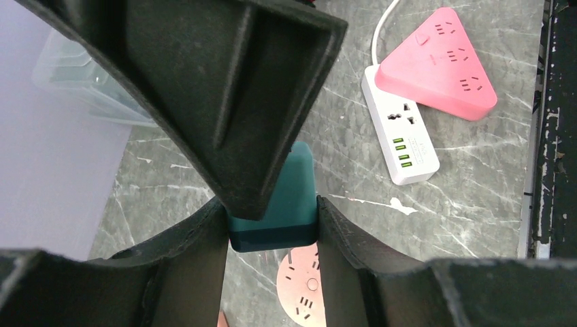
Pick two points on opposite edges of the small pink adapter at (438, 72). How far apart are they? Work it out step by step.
True size ≈ 13.0 cm
Endpoints: (406, 38), (481, 118)
Apparent size = √((481 − 406)² + (118 − 38)²) = 110 px
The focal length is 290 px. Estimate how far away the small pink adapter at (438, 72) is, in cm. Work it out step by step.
Distance = focal length × true size ÷ apparent size = 290 × 13.0 ÷ 110 = 34.3 cm
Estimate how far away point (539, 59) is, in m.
0.342
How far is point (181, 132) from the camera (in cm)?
9.2
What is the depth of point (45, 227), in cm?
53.7
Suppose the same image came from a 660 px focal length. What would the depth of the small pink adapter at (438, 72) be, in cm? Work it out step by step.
Distance = focal length × true size ÷ apparent size = 660 × 13.0 ÷ 110 = 78.0 cm
